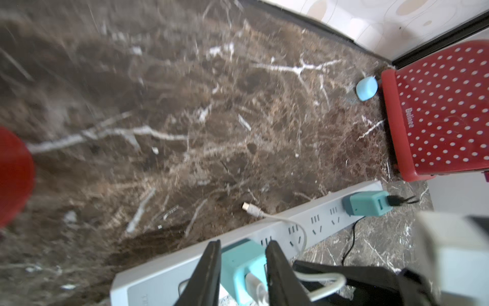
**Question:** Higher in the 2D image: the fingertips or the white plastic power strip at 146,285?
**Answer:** the fingertips

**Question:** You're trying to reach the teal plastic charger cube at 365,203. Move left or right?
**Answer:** right

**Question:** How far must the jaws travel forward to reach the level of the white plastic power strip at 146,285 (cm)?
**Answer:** 1.3 centimetres

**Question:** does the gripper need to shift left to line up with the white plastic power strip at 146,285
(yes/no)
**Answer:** yes

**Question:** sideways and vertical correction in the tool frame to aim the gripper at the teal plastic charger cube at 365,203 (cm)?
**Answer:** 17.0 centimetres right, 7.6 centimetres down

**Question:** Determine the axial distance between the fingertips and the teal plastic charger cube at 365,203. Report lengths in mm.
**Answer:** 118 millimetres

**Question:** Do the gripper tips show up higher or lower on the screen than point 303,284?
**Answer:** higher

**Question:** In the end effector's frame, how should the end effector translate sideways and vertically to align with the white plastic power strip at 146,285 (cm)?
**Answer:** 7.5 centimetres left, 5.9 centimetres down

